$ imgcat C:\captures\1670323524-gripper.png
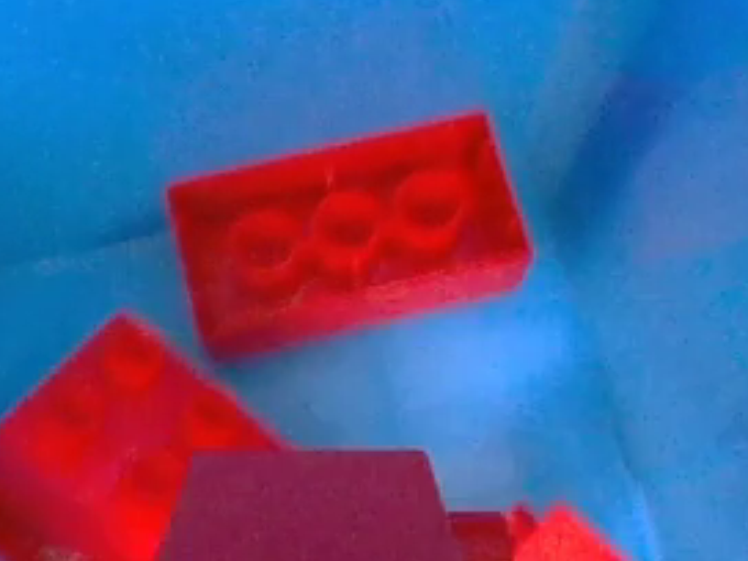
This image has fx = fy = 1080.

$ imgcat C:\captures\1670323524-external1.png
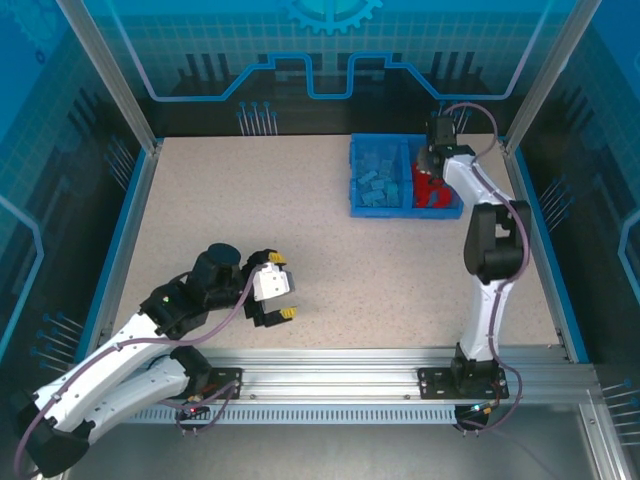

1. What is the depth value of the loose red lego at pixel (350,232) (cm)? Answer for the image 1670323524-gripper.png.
From where the picture was taken, the loose red lego at pixel (350,232) is about 20.4 centimeters away.
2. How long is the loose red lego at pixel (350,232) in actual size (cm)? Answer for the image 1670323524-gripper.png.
The maximum extent of the loose red lego at pixel (350,232) is roughly 6.3 centimeters.
